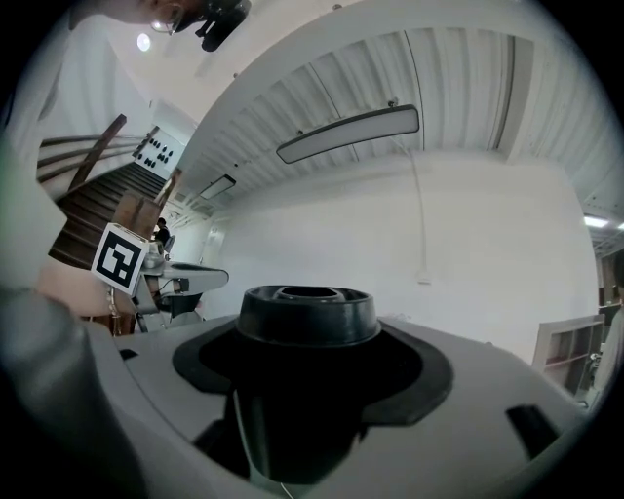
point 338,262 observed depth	130.8 centimetres
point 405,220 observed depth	111.0 centimetres
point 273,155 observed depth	185.0 centimetres
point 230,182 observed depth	206.2 centimetres
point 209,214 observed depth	404.5 centimetres
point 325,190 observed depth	174.7 centimetres
